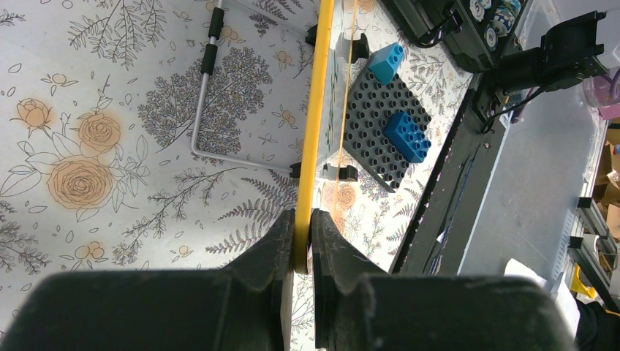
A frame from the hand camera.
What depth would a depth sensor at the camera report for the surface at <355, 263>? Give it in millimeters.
84 millimetres
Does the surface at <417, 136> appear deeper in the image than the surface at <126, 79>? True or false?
true
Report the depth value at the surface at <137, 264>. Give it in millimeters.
252 millimetres
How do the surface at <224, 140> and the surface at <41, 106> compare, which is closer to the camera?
the surface at <41, 106>
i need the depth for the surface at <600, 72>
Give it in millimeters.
429 millimetres
